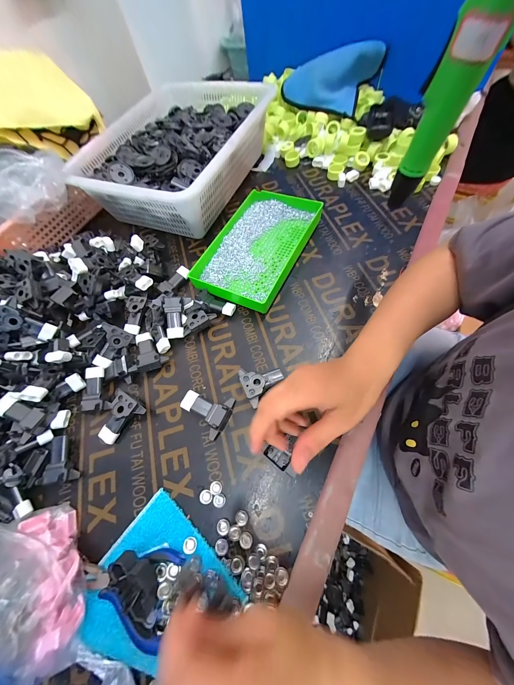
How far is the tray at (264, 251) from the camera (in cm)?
42.3
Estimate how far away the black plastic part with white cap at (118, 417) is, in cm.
32.6
